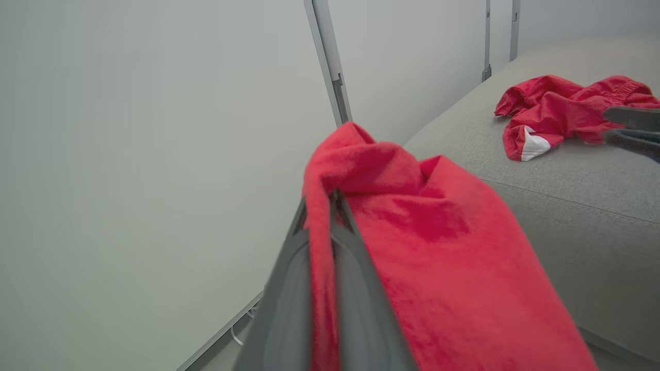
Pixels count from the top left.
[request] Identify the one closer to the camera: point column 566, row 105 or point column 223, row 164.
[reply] point column 566, row 105
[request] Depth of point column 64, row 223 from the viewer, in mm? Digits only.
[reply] 383
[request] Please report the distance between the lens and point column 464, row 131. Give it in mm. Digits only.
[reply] 531
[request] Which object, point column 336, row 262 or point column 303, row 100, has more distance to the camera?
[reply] point column 303, row 100
